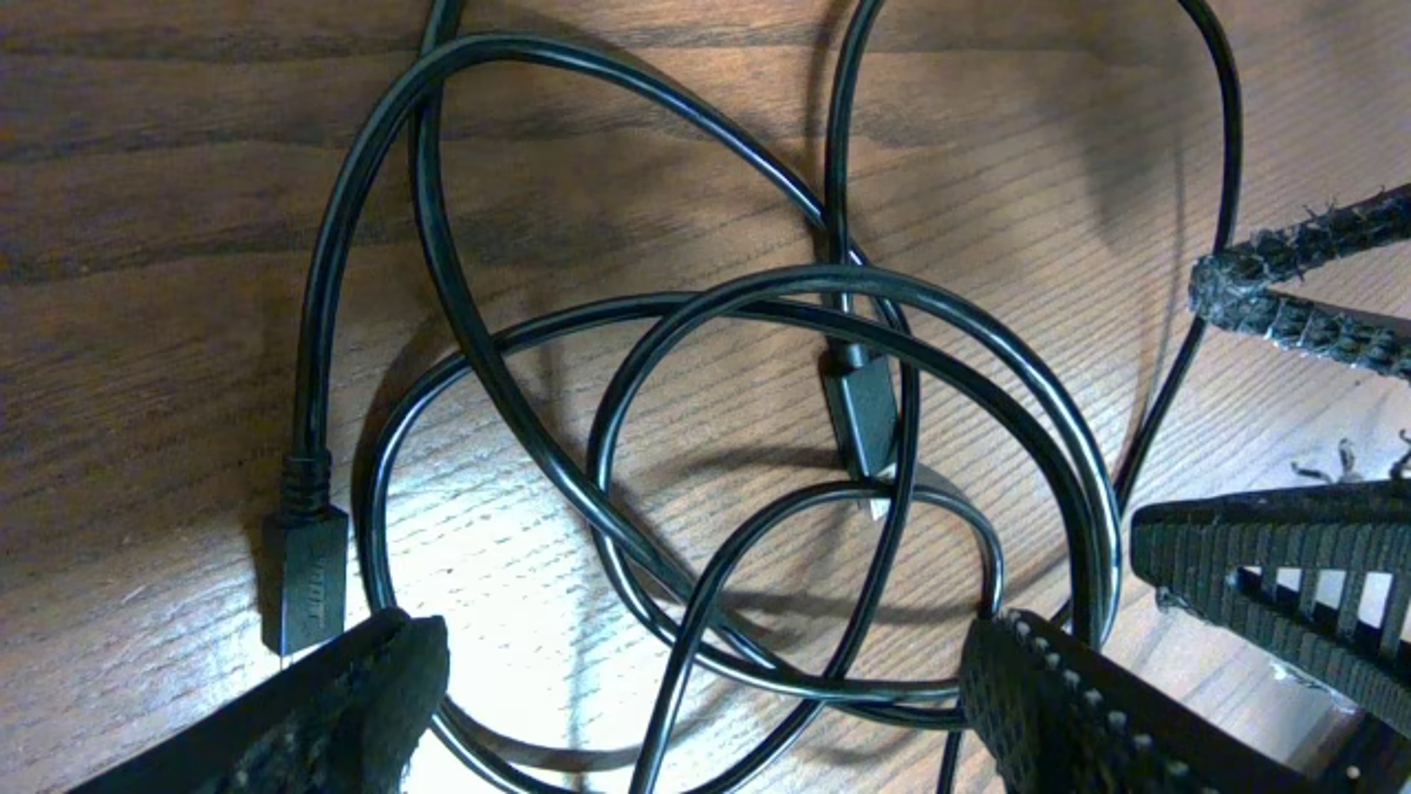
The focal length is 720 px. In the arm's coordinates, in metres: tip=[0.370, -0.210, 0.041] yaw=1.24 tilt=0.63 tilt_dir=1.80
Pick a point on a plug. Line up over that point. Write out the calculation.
Plug: pixel (305, 528)
Going straight down, the gripper lands at: (566, 541)
Error right in the image ≈ -0.044 m
Error up in the image ≈ 0.012 m
Image right, in the arm's axes = (cos(yaw), sin(yaw)) = (cos(1.24), sin(1.24)) = (0.325, 0.946)
Image up, in the arm's axes = (-sin(yaw), cos(yaw)) = (-0.946, 0.325)
Move = error right * image right + error up * image up = -0.044 * (0.325, 0.946) + 0.012 * (-0.946, 0.325) = (-0.026, -0.038) m
New position = tip + move = (0.370, -0.210) + (-0.026, -0.038) = (0.344, -0.248) m
Distance to move = sqrt((-0.026)^2 + (-0.038)^2) = 0.046 m
Lined up already (within 0.02 m)? 0.046 >= 0.02, so no
